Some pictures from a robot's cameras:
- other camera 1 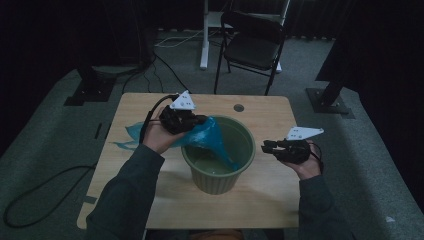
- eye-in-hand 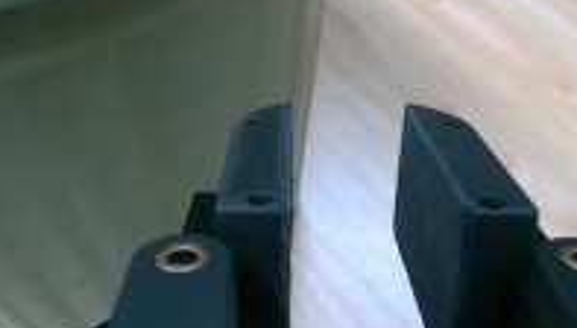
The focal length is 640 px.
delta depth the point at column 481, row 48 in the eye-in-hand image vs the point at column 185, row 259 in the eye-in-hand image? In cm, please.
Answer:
28.9 centimetres
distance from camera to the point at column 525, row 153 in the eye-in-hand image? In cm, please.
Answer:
31.3 centimetres
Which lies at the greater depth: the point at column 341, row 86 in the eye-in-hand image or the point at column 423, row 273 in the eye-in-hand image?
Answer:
the point at column 341, row 86 in the eye-in-hand image
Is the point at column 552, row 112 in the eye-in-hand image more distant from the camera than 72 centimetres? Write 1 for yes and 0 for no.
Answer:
0
